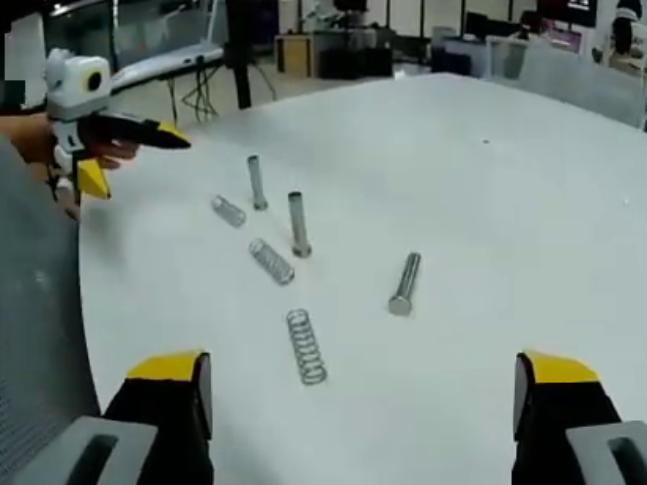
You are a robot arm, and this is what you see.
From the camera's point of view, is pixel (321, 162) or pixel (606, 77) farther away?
pixel (606, 77)
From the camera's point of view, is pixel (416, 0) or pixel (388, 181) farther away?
pixel (416, 0)
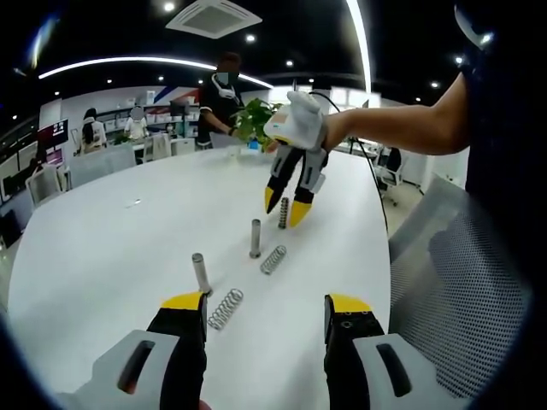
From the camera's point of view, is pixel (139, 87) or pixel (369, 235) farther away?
pixel (139, 87)
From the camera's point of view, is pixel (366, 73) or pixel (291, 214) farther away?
pixel (366, 73)
